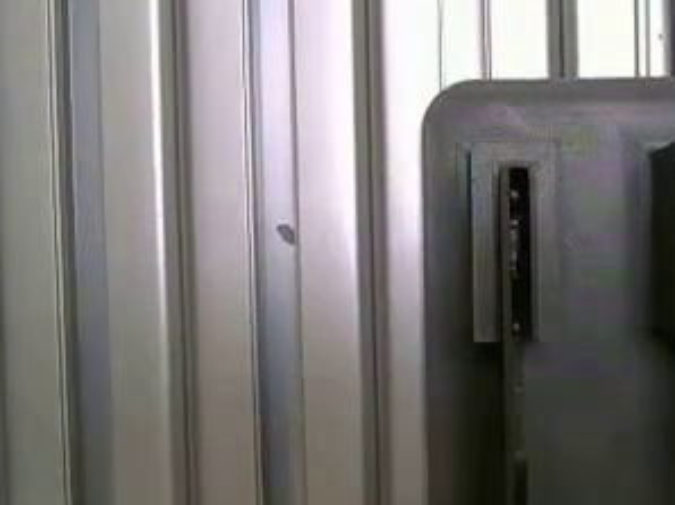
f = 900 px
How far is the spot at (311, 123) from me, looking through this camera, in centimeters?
It's about 19 centimeters away.
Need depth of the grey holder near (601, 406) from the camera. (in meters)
Looks like 0.17 meters.
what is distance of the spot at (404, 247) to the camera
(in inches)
Close to 7 inches.
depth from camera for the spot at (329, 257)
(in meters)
I'd estimate 0.19 meters.
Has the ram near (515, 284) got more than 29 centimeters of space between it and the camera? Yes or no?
No.
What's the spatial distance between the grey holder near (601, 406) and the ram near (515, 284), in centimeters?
Around 4 centimeters.
